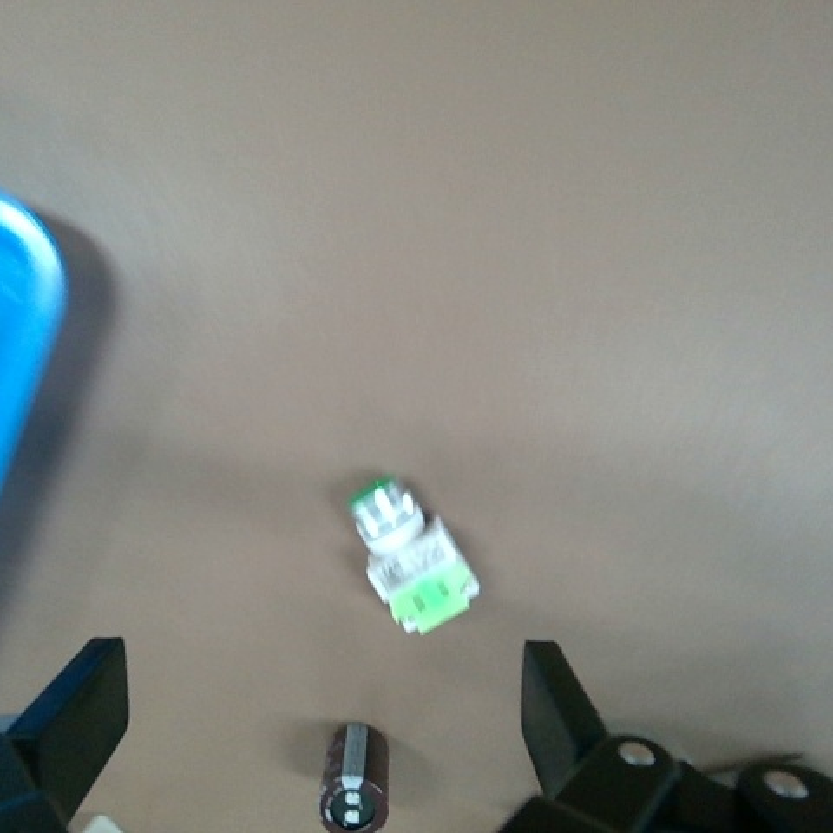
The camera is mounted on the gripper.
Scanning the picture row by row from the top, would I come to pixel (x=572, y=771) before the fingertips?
no
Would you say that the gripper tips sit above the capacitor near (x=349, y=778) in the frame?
yes
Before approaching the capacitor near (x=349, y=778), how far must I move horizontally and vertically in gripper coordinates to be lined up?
right: 0.3 cm / down: 9.4 cm
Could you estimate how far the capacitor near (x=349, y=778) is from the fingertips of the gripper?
14.0 cm
